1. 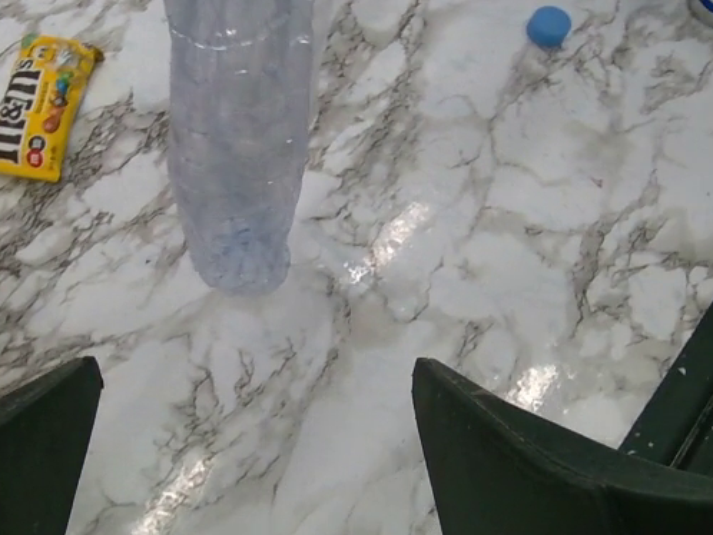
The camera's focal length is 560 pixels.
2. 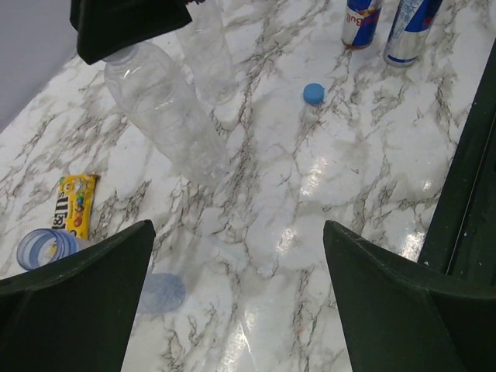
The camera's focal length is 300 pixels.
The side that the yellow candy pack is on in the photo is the left.
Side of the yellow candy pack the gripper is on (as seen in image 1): right
